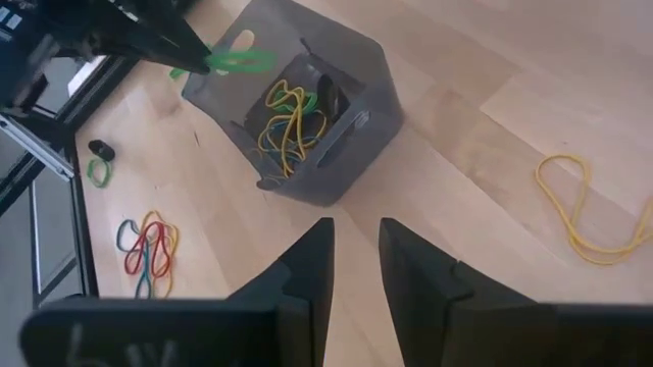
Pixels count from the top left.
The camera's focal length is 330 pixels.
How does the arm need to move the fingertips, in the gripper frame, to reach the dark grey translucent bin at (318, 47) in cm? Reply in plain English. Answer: For the jaws to reach the dark grey translucent bin, they need to travel 1.8 centimetres to the left, 6.7 centimetres up and 30.6 centimetres forward.
